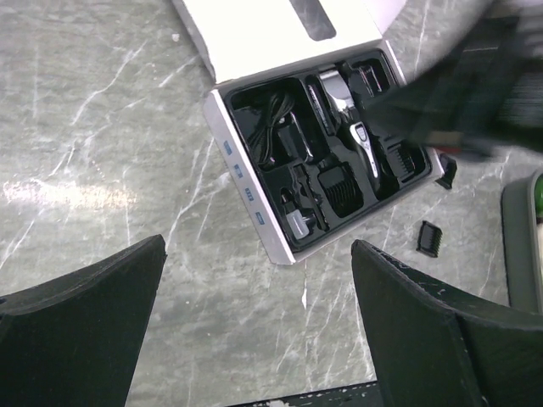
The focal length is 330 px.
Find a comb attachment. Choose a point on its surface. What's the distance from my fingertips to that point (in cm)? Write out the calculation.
Where the fingertips would meet: at (257, 245), depth ≈ 14.9 cm
Comb attachment: at (339, 185), depth ≈ 41.2 cm
Ahead = object depth - fingertip depth = 41.2 - 14.9 = 26.3 cm
Right of the fingertips ≈ 9.2 cm
Down from the fingertips ≈ -4.3 cm
Distance = √(ahead² + right² + down²) = √(26.3² + 9.2² + (-4.3)²) = 28.2 cm
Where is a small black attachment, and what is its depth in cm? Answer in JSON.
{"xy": [429, 238], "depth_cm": 51.5}
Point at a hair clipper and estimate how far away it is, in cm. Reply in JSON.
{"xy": [344, 106], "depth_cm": 43.1}
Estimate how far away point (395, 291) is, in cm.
9.6
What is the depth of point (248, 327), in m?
0.395
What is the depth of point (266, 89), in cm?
39.6
